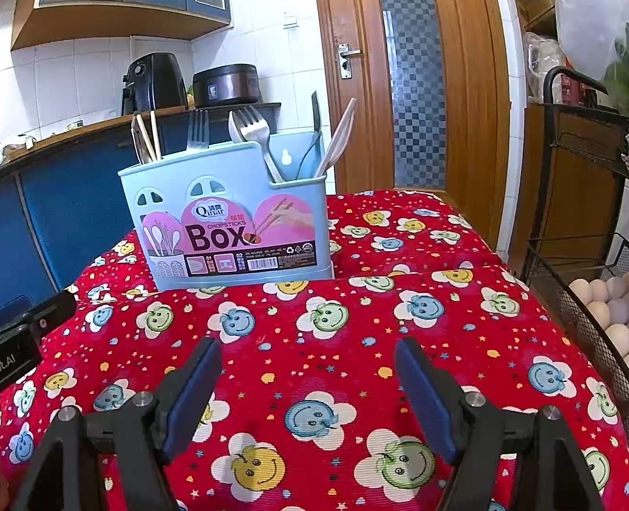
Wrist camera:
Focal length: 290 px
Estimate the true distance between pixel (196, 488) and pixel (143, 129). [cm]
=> 32 centimetres
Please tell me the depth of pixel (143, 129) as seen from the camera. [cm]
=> 25 centimetres
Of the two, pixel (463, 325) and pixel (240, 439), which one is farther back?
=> pixel (463, 325)
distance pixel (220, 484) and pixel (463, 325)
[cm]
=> 19 centimetres
